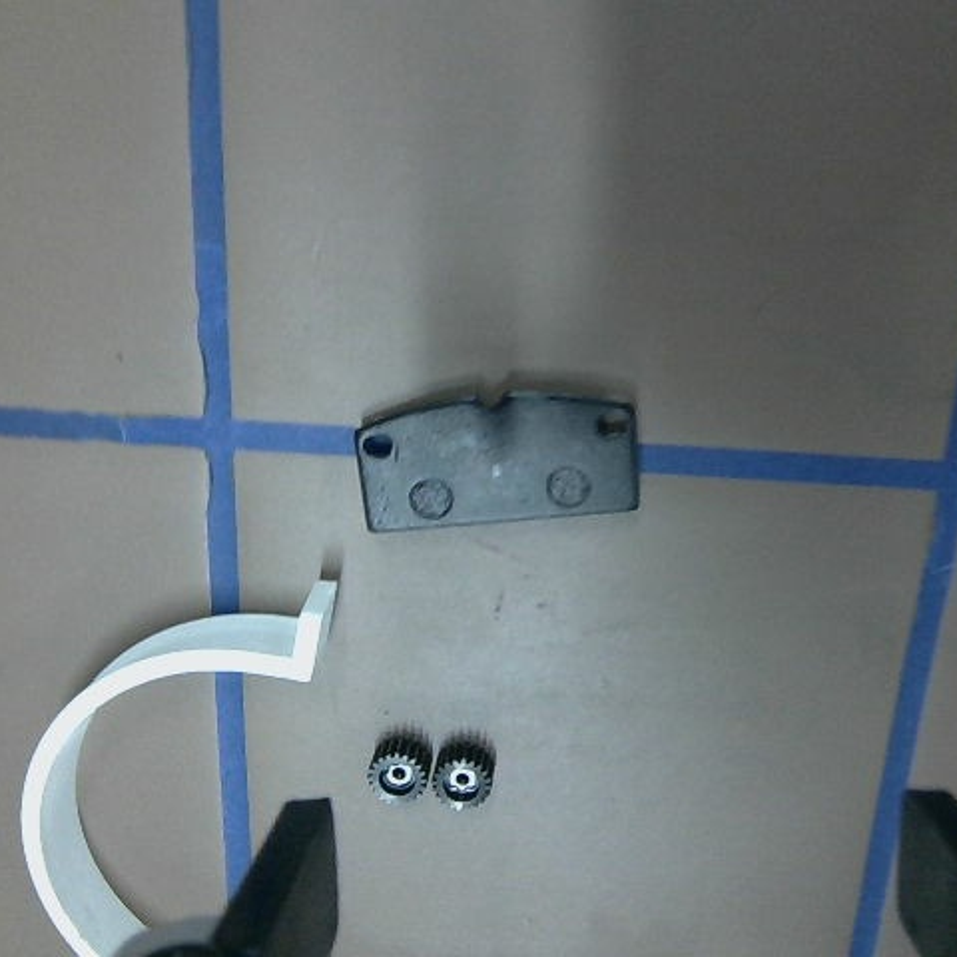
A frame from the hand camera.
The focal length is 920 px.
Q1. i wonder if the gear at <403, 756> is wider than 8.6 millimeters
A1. Yes

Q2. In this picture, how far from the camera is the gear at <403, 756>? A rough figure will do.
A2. 325 millimeters

